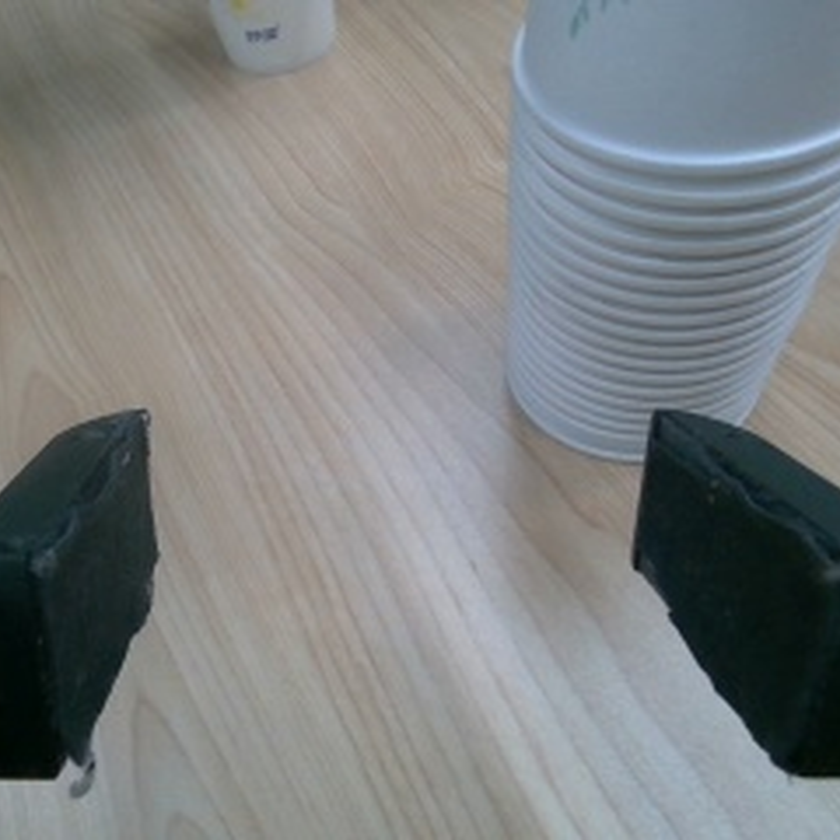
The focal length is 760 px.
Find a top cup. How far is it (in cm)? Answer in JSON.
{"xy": [698, 78], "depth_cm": 12.2}
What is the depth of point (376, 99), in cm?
32.4
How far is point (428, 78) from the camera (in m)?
0.326
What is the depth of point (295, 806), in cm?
17.9
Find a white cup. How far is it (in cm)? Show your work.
Location: (271, 36)
Edge pixels: (222, 36), (334, 36)
Size in pixels = 334 - 222 = 112 px
Real size ≈ 5.0 cm
Depth = focal length × real size / size in pixels = 760 × 5.0 / 112 = 33.9 cm
